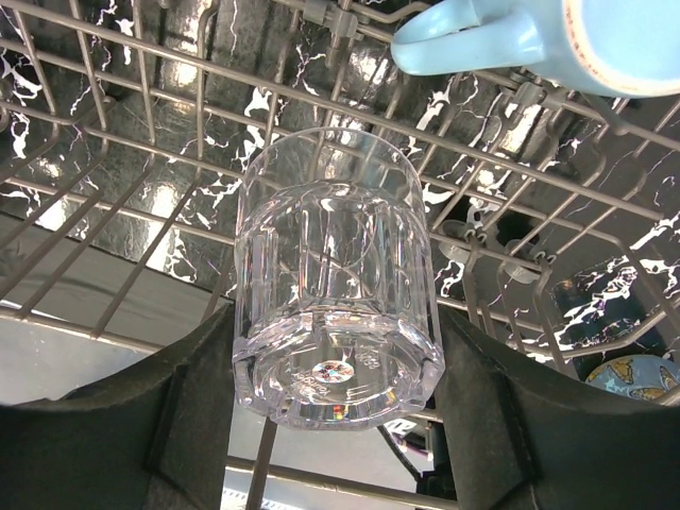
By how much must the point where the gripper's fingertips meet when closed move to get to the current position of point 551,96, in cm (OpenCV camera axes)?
(10.9, -10.4, 6.4)

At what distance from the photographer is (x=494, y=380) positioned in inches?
3.28

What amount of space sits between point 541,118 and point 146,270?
33.9cm

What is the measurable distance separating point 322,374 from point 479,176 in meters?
0.214

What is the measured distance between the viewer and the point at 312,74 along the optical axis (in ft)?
0.832

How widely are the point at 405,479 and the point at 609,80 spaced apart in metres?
0.619

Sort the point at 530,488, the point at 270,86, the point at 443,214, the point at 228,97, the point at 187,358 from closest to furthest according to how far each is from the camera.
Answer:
the point at 530,488, the point at 187,358, the point at 270,86, the point at 228,97, the point at 443,214

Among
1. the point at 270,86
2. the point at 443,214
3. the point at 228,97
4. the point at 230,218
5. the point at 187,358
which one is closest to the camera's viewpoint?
the point at 187,358

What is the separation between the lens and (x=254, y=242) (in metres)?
0.127

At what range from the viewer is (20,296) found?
16.35 inches

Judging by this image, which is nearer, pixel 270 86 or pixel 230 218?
pixel 270 86

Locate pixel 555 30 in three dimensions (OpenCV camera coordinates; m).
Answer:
(0.054, -0.059, 0.106)

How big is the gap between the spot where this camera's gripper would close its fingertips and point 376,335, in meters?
0.039

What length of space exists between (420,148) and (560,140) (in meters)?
0.089

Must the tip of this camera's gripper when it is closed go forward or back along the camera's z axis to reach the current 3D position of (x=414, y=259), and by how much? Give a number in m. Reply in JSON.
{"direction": "back", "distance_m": 0.019}

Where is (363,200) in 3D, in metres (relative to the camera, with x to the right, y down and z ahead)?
(0.006, -0.018, 0.130)

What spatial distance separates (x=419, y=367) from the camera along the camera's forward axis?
0.120 m

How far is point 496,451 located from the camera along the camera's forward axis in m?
0.083

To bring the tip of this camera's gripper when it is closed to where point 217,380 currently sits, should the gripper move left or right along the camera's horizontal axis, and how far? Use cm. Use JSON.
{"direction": "left", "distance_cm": 3.1}

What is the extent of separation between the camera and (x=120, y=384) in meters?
0.080

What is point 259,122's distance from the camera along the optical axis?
0.271 m

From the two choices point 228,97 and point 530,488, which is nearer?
point 530,488

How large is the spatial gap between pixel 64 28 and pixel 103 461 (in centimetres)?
28.9

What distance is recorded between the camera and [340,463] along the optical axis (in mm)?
590

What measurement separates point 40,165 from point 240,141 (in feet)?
0.538

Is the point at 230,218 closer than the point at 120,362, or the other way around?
the point at 230,218

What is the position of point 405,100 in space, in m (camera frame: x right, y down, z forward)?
(0.038, -0.099, 0.258)
